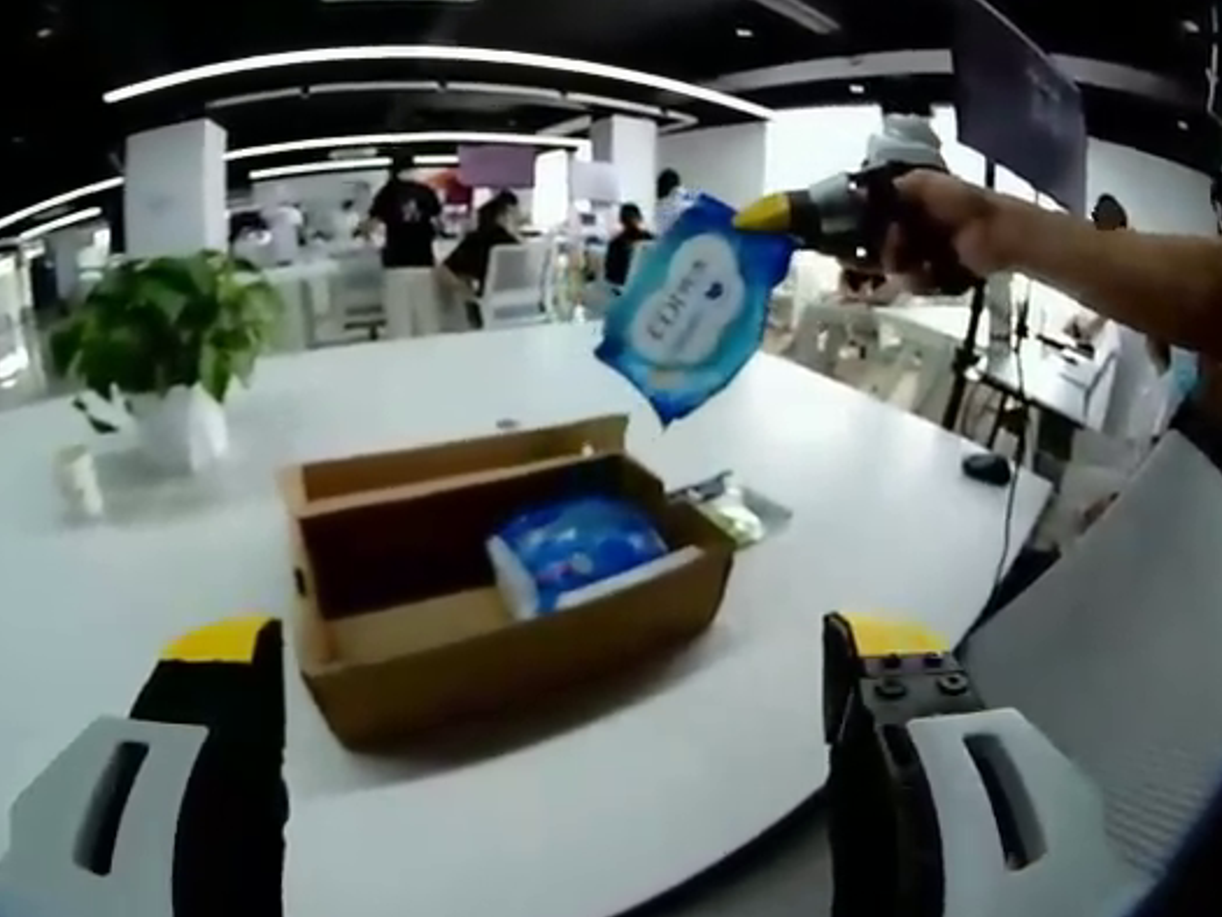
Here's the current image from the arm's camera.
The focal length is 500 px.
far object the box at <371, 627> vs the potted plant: The potted plant
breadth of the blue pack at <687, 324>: 11.1 cm
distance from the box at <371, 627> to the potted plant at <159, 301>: 40.3 cm
